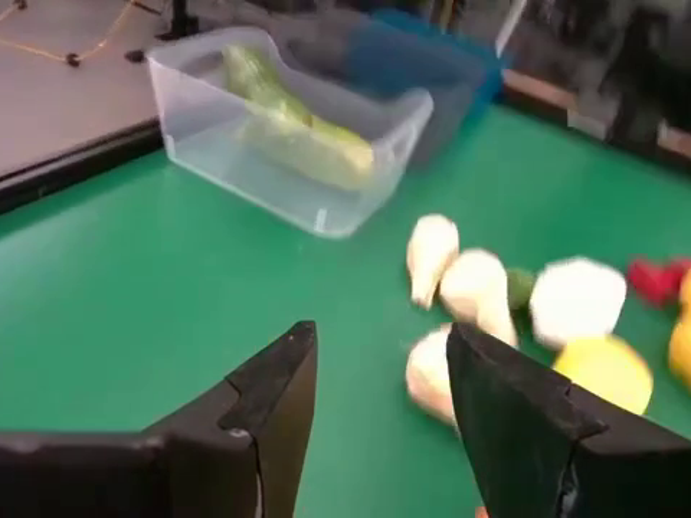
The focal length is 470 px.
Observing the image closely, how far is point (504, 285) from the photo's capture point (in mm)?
300

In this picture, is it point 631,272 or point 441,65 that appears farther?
point 441,65

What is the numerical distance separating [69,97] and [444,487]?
252.4cm

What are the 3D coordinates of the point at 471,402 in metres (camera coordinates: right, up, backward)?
(0.024, -0.028, -0.089)

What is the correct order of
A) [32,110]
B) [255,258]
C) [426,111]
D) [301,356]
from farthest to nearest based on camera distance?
[32,110]
[426,111]
[255,258]
[301,356]

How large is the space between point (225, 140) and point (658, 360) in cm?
34.1

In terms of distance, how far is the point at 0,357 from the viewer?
0.229 m

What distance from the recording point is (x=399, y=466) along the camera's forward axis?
0.225m

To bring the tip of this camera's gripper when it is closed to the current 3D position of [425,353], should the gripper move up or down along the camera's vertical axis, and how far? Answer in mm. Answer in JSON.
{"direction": "down", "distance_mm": 28}

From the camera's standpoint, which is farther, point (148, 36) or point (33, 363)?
point (148, 36)

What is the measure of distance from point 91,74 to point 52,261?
2588 mm

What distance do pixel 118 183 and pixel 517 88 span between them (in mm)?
564

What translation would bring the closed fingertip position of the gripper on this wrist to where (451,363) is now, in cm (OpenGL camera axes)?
(1.4, -0.3, 0.6)

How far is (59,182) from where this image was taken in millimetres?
331

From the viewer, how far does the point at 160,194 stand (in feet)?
1.152

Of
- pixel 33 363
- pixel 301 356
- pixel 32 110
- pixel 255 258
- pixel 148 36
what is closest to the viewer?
pixel 301 356

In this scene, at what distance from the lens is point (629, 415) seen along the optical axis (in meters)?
0.063

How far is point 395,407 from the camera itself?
0.249m

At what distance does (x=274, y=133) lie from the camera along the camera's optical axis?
0.310 metres

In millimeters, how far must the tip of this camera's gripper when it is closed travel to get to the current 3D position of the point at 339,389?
151

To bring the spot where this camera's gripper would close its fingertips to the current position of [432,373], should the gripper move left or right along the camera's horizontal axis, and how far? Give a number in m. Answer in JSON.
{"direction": "right", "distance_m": 0.035}

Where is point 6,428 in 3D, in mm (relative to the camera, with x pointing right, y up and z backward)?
(-152, -76, -204)

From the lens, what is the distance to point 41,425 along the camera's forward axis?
0.682 feet

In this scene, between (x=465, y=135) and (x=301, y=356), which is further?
(x=465, y=135)

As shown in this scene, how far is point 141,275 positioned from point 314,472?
0.524 ft

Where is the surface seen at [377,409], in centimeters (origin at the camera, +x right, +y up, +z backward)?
(1.7, -8.0, -24.7)

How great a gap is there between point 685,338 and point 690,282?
65mm
